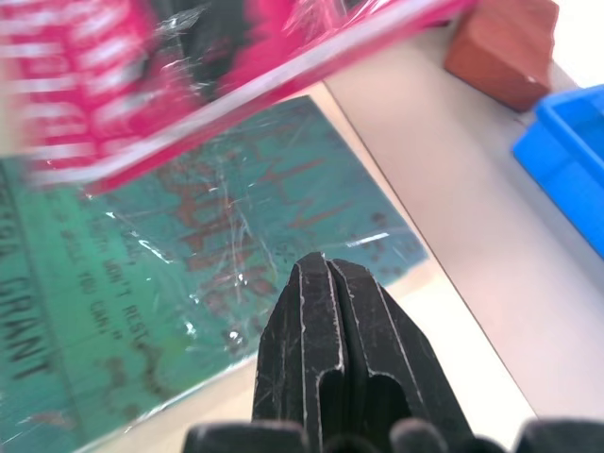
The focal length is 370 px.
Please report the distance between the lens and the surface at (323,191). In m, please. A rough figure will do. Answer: ~0.26 m
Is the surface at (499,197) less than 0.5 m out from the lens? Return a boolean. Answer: True
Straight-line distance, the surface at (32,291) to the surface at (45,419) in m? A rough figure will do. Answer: ~0.06 m
